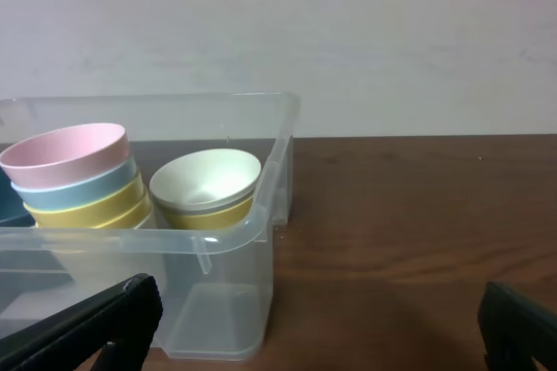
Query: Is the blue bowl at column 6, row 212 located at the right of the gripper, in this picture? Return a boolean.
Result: False
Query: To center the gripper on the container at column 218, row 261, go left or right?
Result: Left, judging by the image.
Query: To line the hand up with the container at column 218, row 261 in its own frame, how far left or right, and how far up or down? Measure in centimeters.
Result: In the gripper's own frame, pointing the fingers straight at the container at column 218, row 261 calls for a shift of 5.4 cm left and 4.6 cm down.
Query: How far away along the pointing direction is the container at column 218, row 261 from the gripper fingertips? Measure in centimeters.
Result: Looks like 8.0 cm.
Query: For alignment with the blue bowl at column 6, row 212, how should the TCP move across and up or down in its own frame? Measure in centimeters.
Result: The alignment correction needed for the blue bowl at column 6, row 212 in gripper coordinates is 32.3 cm left and 9.9 cm down.
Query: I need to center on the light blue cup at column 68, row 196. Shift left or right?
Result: I'd say left.
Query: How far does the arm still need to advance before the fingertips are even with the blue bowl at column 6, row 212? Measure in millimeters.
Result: Around 228 mm to go.
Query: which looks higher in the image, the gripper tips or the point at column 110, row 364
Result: In the image, the gripper tips appear higher than the point at column 110, row 364.
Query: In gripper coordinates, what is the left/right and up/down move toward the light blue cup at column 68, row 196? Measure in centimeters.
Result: The gripper should go 15.7 cm left and 2.3 cm down.
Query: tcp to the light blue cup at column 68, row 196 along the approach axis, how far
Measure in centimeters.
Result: Still 11.5 cm.
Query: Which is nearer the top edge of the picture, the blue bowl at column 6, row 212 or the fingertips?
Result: The blue bowl at column 6, row 212 is nearer the top of the picture than the fingertips.
